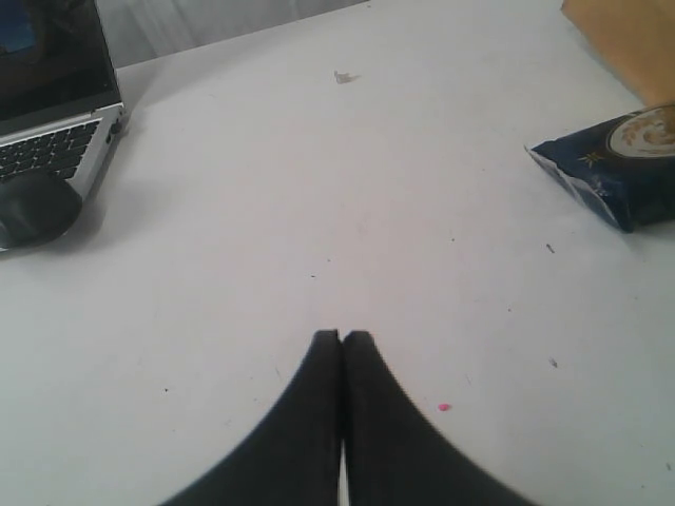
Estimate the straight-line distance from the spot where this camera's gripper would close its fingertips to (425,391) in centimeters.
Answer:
13.6

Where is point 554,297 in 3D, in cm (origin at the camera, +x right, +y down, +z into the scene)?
(11.1, 3.5, 26.5)

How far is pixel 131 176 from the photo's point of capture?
47.3 cm

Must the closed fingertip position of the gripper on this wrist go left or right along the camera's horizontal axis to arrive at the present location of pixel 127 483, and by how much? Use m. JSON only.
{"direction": "left", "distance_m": 0.099}

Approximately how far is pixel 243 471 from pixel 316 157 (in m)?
0.367

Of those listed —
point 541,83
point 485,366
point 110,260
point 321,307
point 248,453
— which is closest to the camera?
point 248,453

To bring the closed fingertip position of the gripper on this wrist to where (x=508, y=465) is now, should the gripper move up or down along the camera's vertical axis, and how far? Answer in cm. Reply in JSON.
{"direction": "down", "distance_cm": 6.2}

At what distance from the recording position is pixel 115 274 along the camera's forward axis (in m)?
0.369

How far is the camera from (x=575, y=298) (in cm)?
26.1

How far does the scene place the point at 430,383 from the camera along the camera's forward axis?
0.245 m

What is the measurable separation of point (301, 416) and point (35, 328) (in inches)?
13.02

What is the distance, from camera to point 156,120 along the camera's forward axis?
55.3 centimetres

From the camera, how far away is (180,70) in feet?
2.154

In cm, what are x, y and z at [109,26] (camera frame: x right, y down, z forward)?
(-32.1, -28.8, 74.4)

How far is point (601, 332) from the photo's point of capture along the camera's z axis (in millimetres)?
243

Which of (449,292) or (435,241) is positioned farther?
(435,241)

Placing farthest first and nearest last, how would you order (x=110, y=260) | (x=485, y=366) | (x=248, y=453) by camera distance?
(x=110, y=260) > (x=485, y=366) > (x=248, y=453)

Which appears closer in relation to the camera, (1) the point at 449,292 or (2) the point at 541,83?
(1) the point at 449,292

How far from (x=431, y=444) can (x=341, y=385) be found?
0.022 m

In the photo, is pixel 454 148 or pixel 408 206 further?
pixel 454 148

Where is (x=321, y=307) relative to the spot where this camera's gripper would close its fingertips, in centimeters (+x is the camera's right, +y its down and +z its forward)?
(-1.0, 1.3, 17.8)

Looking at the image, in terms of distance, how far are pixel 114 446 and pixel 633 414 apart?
0.238 meters

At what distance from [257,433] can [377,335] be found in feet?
0.660

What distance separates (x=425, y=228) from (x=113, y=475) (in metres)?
0.216

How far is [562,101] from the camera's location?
0.398 meters

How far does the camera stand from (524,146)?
368 millimetres

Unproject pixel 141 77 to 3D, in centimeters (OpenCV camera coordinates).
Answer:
(-24.8, -19.5, 67.1)
